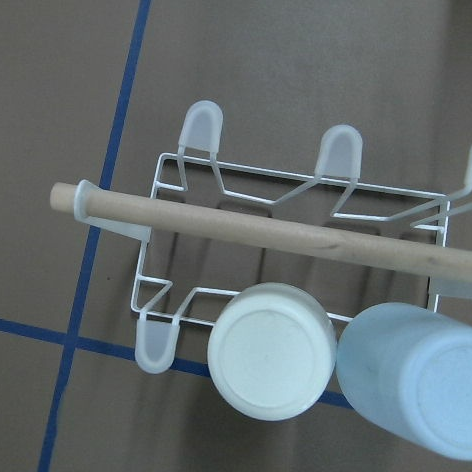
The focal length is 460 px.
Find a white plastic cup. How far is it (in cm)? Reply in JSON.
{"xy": [420, 372], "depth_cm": 20.5}
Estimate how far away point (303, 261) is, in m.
0.37
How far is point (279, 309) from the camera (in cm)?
21.6
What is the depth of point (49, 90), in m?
0.41
